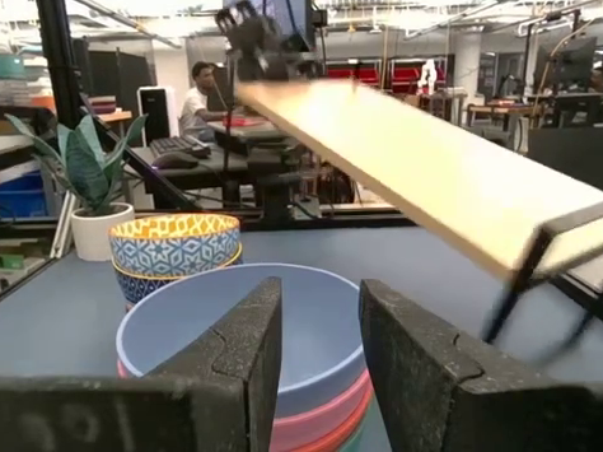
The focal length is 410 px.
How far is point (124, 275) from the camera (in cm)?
35.8
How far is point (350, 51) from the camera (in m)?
4.591
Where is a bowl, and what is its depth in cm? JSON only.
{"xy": [178, 246], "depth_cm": 33.8}
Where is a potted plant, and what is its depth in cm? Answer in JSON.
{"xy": [84, 169], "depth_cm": 62.8}
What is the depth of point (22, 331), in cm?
47.8
